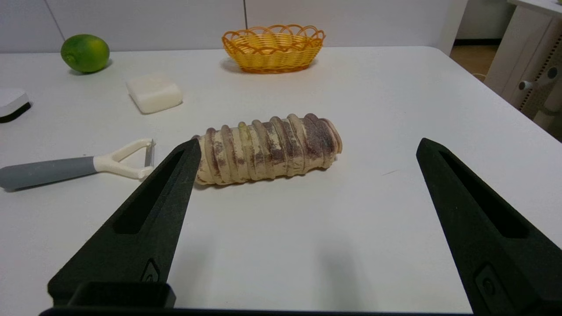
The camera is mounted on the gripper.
[request] Estimate how far from the lens the point at (273, 195) is.
[reply] 0.27 metres
[request] Seen from the camera, which is farther off, the point at (91, 192) or the point at (308, 245)?
[reply] the point at (91, 192)
[request] How far off is the point at (196, 87) from whoever took this picture?
[reply] 0.47 metres
[request] Report the point-to-point distance between the point at (91, 192) and the point at (130, 222).
[reply] 0.25 metres
